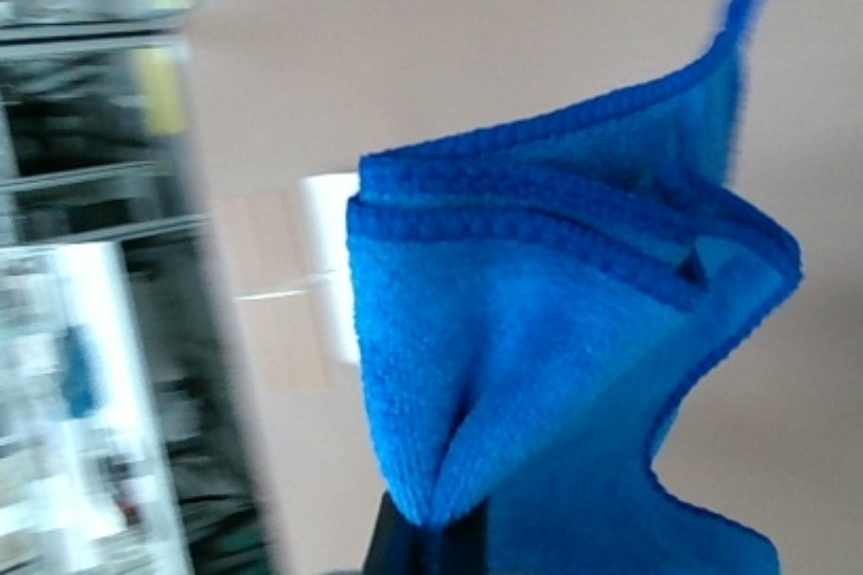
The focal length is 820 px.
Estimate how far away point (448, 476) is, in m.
0.142
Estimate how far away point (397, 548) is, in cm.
13.6
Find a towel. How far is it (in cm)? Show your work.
Location: (560, 268)
Edge pixels: (359, 337), (764, 316)
Apparent size = sqrt((764 - 359)**2 + (337 - 316)**2) = 406 px
Real size ~ 7.4 cm
Distance from the camera = focal length * real size / apparent size = 820 * 7.4 / 406 = 14.9 cm
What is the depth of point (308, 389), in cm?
123.8
